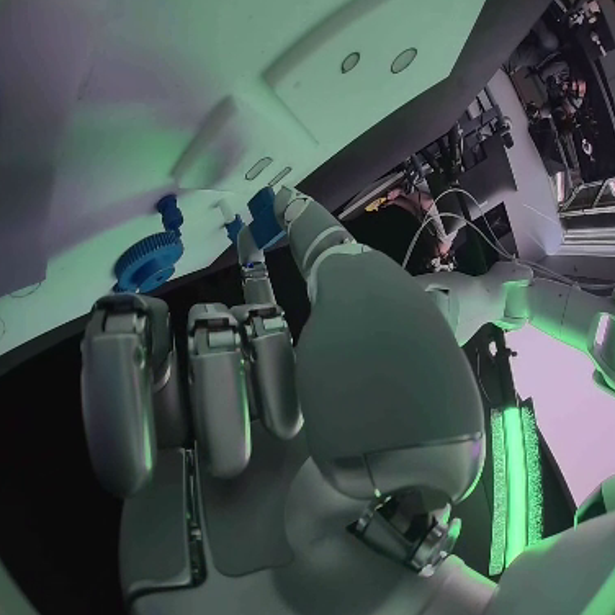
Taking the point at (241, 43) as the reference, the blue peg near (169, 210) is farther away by 5.8 centimetres.
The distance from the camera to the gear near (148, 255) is 13.6 centimetres.
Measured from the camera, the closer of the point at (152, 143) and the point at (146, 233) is the point at (152, 143).
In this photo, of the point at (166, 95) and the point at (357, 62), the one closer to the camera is the point at (166, 95).
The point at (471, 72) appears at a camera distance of 17.9 centimetres.
